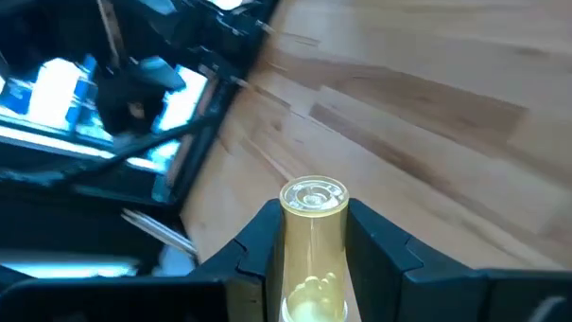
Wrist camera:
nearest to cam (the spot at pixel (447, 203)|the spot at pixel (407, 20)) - the spot at pixel (447, 203)
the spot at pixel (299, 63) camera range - 45.7 cm
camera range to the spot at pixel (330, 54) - 40.8 cm
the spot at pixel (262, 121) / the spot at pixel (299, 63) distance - 10.6 cm
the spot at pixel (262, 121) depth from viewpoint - 49.3 cm
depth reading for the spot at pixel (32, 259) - 52.1 cm
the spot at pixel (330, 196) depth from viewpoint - 9.9 cm
